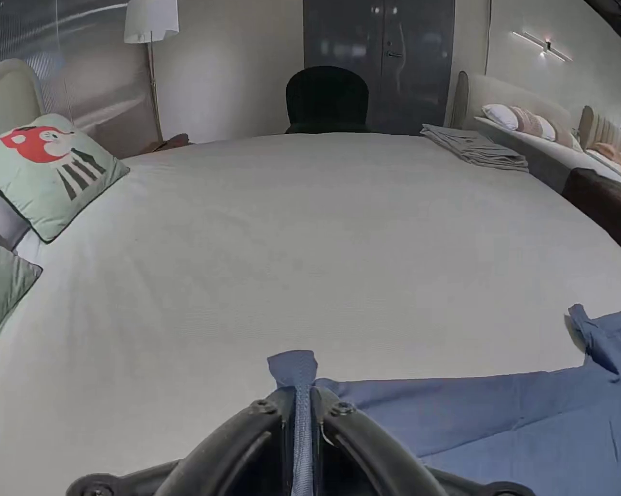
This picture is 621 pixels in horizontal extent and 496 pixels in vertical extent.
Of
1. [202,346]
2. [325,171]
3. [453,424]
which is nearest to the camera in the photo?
[453,424]

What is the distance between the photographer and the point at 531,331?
0.26m

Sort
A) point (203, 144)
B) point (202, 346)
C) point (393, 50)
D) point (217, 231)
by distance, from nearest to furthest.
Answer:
point (202, 346) < point (217, 231) < point (203, 144) < point (393, 50)

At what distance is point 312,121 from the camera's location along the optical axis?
1.48m

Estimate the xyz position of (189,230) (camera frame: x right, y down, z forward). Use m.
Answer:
(-0.206, -0.032, 0.439)

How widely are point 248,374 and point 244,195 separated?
1.274ft

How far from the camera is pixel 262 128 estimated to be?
7.546 feet

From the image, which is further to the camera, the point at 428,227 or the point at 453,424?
the point at 428,227

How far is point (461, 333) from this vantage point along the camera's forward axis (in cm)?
26.2

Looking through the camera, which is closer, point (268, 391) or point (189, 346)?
point (268, 391)

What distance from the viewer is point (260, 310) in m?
0.29

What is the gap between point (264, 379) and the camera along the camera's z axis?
8.96 inches

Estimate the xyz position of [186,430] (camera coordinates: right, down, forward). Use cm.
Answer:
(-10.7, 15.3, 18.2)

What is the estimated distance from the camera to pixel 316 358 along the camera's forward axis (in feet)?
0.81

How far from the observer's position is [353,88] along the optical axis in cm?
146.0

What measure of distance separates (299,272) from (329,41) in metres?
2.44

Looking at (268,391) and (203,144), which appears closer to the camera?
(268,391)

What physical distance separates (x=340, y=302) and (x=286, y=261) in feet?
0.33

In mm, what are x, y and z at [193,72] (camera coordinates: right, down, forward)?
(-972, -1508, 1890)

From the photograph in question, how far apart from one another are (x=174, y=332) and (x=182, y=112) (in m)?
2.39

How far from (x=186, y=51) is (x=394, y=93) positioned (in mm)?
1884

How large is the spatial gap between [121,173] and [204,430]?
843mm

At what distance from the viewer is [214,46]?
1811 millimetres
